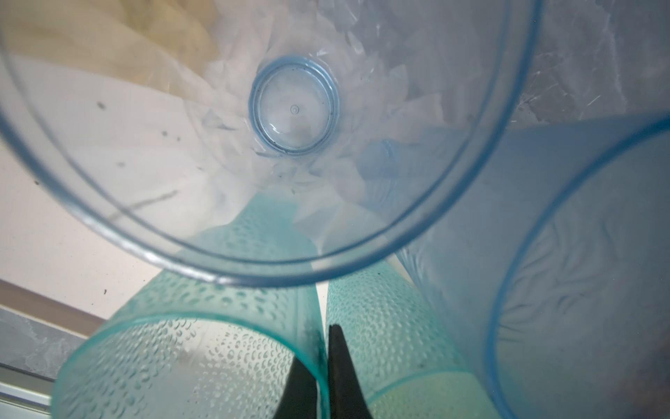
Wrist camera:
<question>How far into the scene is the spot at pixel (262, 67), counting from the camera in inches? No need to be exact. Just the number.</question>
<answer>6</answer>
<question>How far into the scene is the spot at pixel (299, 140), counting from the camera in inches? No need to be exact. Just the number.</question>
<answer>7</answer>
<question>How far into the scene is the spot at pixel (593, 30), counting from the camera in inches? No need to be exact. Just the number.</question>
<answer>7</answer>
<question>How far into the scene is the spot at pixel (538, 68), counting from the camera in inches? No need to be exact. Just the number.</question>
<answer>7</answer>
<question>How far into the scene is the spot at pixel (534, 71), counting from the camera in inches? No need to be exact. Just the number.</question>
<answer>7</answer>
